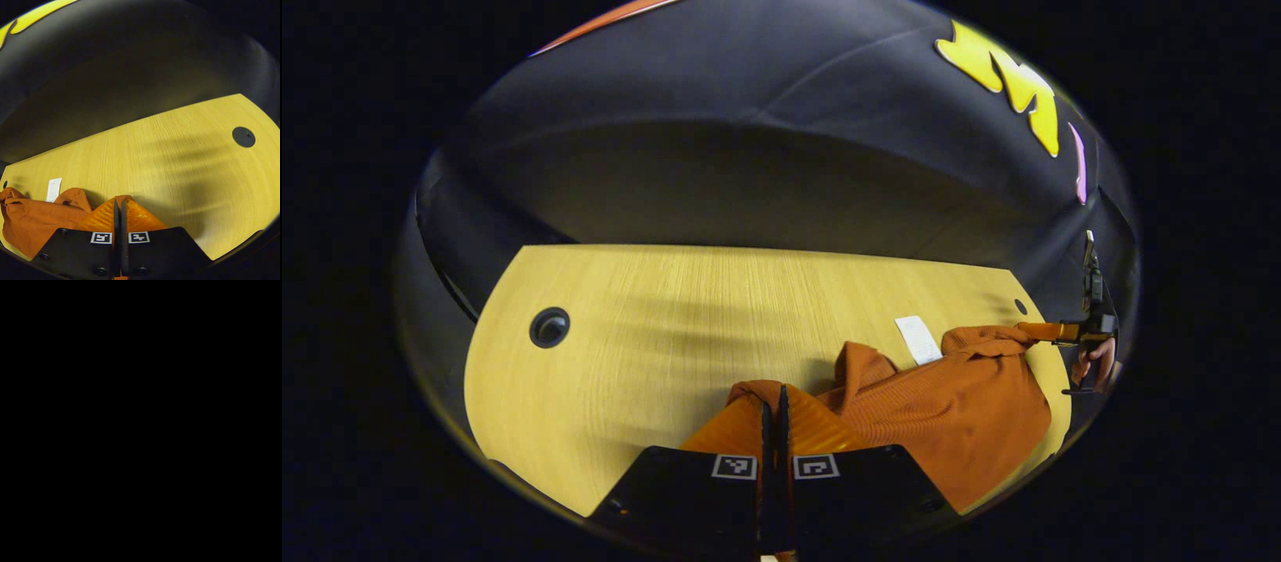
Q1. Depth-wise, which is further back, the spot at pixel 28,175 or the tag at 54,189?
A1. the spot at pixel 28,175

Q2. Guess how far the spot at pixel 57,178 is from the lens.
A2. 24.1 centimetres

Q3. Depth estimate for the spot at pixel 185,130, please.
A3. 24.4 centimetres

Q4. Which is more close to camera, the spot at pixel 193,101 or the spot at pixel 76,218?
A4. the spot at pixel 76,218

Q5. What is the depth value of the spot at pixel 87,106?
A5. 23.7 centimetres

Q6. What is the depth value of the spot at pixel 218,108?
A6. 26.3 centimetres

